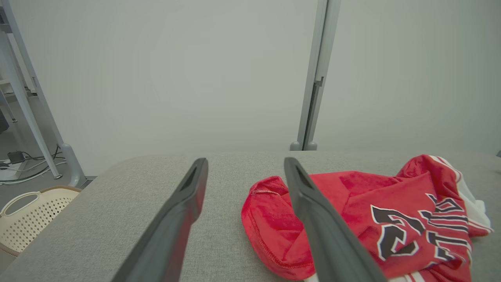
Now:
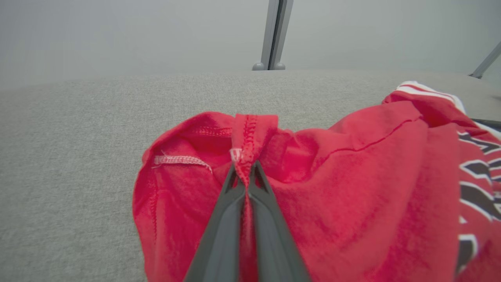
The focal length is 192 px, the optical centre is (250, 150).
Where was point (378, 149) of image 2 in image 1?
[360, 200]
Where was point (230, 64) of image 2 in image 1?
[273, 143]
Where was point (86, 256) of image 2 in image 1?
[213, 241]
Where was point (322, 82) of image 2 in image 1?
[340, 160]
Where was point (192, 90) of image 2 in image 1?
[254, 164]
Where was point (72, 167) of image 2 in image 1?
hidden
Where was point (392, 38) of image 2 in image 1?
[408, 122]
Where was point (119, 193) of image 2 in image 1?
[224, 215]
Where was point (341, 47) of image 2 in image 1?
[363, 130]
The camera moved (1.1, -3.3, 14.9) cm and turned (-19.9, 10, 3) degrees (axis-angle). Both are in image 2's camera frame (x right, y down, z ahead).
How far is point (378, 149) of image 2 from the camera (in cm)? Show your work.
Same point in image 1: (360, 200)
Lens distortion: small
With the camera's turn undone = (360, 200) rotated by (19.9, -10, -3) degrees = (318, 126)
Parallax in x = 318 - 378 = -60 px
Pixels from centre = 318 - 250 = 68 px
Depth = (focal length * move right - pixels from centre * move ahead) / parallax = (192 * 1.1 - 68 * 14.9) / (-60) = (211.2 - 1013.2) / (-60) = -802 / (-60) = 13.4 cm
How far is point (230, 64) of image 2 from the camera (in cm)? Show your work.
Same point in image 1: (273, 143)
Lens distortion: small
With the camera's turn undone = (273, 143) rotated by (19.9, -10, -3) degrees = (237, 72)
Parallax in y = 72 - 64 = 8 px, too small to triangulate
Depth ~ 61.9 cm
